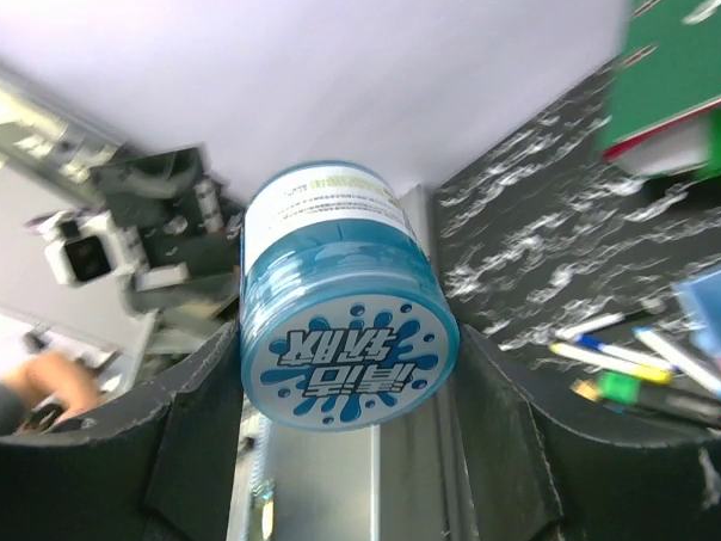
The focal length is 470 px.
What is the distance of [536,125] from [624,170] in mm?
203

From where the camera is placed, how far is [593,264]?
0.564m

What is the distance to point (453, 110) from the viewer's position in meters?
0.816

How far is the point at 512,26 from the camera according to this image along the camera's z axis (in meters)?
0.701

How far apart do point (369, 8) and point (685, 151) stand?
46.4 cm

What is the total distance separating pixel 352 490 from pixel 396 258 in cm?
67.3

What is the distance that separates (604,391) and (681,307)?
11.3 centimetres

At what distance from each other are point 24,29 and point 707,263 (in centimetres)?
97.8

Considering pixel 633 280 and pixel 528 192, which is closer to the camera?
pixel 633 280

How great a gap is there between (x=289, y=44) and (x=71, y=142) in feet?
1.487

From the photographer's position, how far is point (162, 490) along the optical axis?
3.1 cm

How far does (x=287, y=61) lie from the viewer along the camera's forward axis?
0.751 metres

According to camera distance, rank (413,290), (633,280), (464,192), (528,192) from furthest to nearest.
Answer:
(464,192) > (528,192) > (633,280) > (413,290)

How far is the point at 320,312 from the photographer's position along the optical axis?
0.378ft

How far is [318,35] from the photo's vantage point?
71.7cm

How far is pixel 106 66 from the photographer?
0.762 metres

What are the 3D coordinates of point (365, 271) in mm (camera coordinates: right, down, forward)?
(1, 0, 118)

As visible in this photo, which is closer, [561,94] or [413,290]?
[413,290]

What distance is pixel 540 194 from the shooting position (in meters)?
0.682

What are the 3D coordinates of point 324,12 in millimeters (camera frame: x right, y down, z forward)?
(-54, -384, 691)

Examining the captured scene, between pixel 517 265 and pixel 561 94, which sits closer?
pixel 517 265

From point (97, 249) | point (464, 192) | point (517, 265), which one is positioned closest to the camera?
point (97, 249)

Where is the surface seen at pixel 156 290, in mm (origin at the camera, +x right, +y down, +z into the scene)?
(-184, 18, 420)
